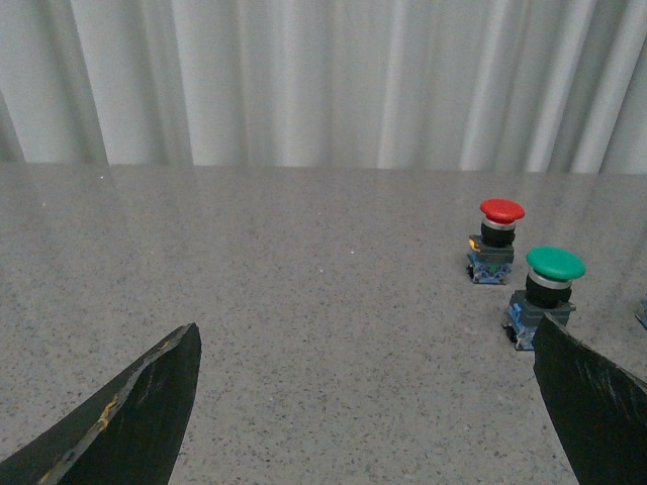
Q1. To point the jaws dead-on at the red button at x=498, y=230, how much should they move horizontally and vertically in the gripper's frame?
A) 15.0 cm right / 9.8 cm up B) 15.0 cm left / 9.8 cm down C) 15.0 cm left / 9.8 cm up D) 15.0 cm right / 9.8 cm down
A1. D

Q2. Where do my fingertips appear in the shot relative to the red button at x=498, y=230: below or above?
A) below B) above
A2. A

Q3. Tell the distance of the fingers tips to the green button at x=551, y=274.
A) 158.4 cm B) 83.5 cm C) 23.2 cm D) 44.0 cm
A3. C

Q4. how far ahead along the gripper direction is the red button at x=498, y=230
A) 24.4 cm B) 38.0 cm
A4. A

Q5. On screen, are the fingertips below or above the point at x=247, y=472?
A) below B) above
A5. B

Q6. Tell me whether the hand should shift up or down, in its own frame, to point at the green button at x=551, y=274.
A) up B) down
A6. B

